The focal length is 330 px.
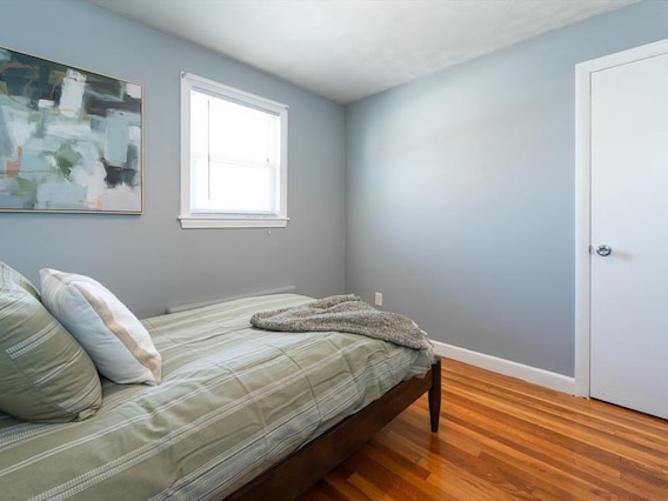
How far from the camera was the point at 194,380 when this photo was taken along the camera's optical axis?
1121 millimetres

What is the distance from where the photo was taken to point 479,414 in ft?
6.66

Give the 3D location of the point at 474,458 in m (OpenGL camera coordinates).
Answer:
(0.68, -1.01, -1.64)

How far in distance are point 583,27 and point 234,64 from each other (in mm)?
2451

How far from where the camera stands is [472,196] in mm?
2736

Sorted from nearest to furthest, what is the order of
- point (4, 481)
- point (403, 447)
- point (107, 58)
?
point (4, 481)
point (403, 447)
point (107, 58)

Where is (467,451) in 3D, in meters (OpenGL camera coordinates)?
(0.66, -1.00, -1.69)

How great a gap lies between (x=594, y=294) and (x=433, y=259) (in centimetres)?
115

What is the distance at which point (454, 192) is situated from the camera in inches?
112

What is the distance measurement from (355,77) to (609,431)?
120 inches

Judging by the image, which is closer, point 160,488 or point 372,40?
point 160,488

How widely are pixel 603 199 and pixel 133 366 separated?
8.90 feet

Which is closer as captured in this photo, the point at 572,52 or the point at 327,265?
the point at 572,52

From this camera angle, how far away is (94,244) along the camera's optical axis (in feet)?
6.61

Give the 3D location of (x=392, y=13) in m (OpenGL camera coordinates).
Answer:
(0.36, 1.47, -2.08)

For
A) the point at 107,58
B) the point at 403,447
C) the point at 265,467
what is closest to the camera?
the point at 265,467

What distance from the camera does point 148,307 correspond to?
225 centimetres

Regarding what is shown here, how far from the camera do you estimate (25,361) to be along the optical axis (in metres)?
0.83

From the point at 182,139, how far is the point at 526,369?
301 cm

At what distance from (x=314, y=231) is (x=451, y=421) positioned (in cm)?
204

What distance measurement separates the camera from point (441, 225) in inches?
115

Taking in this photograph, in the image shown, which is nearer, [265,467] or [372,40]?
[265,467]

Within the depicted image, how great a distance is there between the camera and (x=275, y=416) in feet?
3.61
